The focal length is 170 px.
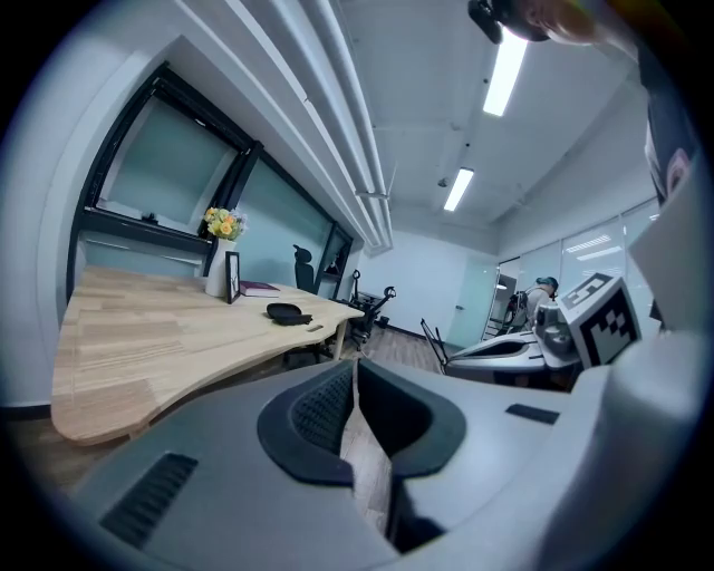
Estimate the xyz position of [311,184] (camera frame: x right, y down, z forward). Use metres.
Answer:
(-0.464, -1.024, 1.609)

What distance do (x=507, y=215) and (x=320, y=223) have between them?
4.314m

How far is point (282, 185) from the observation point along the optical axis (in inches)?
59.21

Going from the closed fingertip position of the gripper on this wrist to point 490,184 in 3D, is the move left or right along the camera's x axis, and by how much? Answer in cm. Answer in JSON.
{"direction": "right", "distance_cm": 255.8}

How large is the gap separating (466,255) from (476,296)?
1055mm

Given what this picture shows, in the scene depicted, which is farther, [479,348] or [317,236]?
[317,236]

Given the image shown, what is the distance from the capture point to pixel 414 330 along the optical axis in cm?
393.6

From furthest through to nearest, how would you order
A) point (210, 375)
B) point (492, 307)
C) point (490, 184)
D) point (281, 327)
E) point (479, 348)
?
1. point (492, 307)
2. point (490, 184)
3. point (281, 327)
4. point (210, 375)
5. point (479, 348)

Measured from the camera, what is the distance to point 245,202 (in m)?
1.192

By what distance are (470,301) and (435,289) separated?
956mm

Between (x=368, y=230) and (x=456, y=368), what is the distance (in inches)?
132.63

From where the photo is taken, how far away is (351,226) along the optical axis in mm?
2844

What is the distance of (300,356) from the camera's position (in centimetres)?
174.9

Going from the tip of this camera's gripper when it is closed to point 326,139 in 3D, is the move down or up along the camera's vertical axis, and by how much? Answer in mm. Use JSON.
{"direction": "up", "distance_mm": 1256}

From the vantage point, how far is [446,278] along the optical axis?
12.773 feet

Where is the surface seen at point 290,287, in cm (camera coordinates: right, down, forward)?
(-56.5, 5.5, 140.3)

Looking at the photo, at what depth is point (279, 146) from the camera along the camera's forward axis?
102.9cm

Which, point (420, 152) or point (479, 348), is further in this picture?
point (420, 152)

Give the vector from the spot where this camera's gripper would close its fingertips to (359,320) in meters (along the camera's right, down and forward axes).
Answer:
(0.051, 0.519, 2.256)

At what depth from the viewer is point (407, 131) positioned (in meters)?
1.935

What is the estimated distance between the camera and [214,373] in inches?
8.84

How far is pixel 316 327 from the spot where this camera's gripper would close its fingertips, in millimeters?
583

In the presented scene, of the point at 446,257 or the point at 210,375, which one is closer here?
the point at 210,375

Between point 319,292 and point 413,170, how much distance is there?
2.997 metres

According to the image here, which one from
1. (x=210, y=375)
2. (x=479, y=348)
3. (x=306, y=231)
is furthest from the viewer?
(x=306, y=231)

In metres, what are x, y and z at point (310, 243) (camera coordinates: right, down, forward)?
(-0.646, -0.536, 2.336)

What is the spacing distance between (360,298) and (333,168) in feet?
8.697
